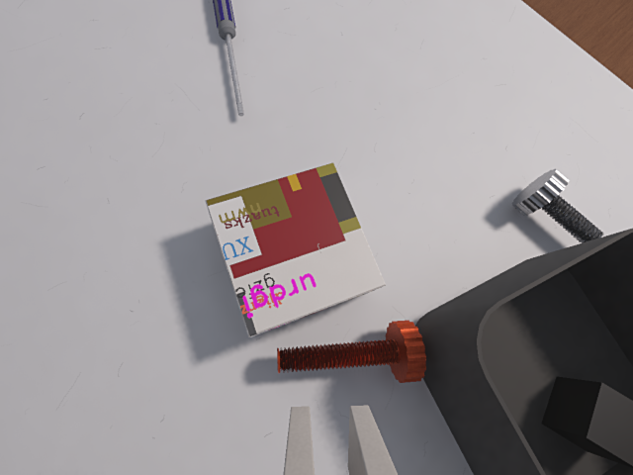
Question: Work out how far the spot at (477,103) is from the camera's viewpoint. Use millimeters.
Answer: 320 millimeters

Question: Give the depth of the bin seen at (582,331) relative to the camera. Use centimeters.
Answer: 26.9 centimeters

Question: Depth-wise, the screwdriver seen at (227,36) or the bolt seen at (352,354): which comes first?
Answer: The bolt

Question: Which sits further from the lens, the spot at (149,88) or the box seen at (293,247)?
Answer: The spot at (149,88)

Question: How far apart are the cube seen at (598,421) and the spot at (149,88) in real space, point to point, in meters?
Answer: 0.389 meters

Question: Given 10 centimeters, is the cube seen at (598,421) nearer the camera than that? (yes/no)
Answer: No

